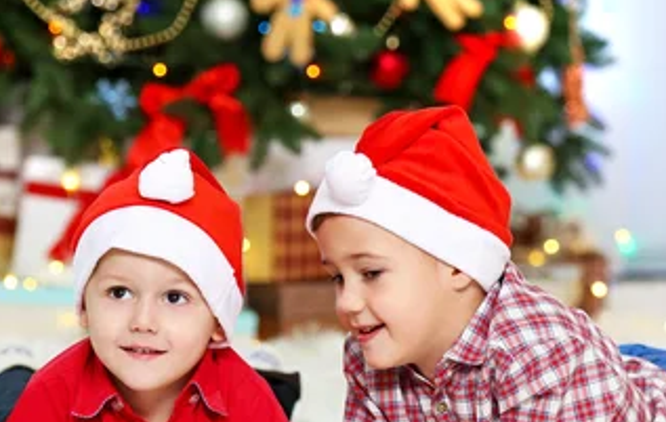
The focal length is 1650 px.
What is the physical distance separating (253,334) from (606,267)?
43.4 inches

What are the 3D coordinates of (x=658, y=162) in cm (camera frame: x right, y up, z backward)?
(103, 15, -524)

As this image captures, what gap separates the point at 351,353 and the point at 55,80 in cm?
190

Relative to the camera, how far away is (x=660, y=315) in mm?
4071

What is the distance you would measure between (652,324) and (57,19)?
1.47 m

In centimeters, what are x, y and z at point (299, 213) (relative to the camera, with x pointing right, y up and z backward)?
(-7, 0, -354)

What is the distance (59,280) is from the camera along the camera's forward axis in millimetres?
3469

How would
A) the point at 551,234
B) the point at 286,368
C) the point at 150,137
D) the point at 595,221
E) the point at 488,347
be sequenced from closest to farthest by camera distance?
the point at 488,347
the point at 286,368
the point at 150,137
the point at 551,234
the point at 595,221

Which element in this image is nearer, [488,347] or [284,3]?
[488,347]

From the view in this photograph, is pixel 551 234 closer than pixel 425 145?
No

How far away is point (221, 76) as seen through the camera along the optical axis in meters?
3.42

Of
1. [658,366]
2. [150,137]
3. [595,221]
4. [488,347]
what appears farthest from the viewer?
[595,221]

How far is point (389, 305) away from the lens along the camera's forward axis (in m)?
1.56

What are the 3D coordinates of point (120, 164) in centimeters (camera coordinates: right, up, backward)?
(-46, 10, -360)

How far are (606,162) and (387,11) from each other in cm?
182

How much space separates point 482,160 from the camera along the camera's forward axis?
5.41 feet

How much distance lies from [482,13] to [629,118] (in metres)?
1.72

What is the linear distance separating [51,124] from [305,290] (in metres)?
0.64

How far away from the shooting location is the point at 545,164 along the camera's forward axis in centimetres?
388

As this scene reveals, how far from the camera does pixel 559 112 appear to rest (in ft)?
12.6

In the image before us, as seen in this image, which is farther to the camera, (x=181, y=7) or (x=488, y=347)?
(x=181, y=7)

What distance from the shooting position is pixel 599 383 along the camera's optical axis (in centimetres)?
159

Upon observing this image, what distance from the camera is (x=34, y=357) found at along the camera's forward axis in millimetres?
2510
